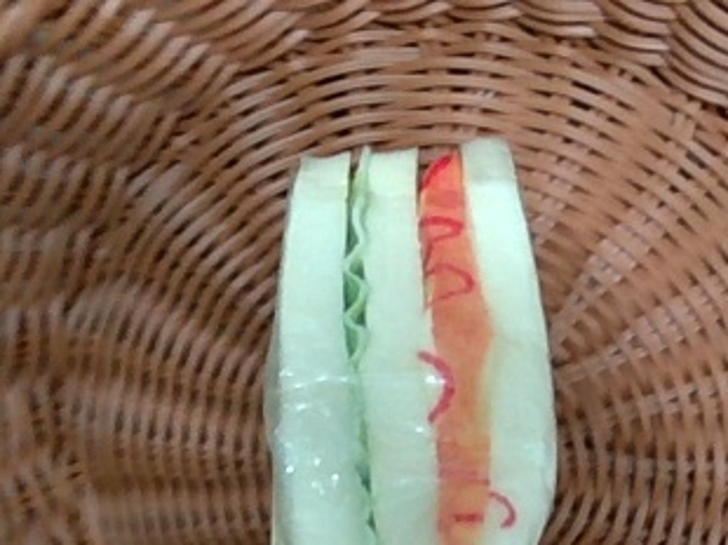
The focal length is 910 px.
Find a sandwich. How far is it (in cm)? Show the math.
Position in the image: (416, 471)
Edges: (274, 517), (549, 514)
Size in pixels = √((549 - 274)² + (517 - 514)²) = 275 px
Actual size ≈ 4.6 cm
Depth = focal length · actual size / size in pixels = 910 · 4.6 / 275 = 15.2 cm
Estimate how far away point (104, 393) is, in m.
0.252
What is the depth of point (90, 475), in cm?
25.4
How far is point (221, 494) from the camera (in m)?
0.251
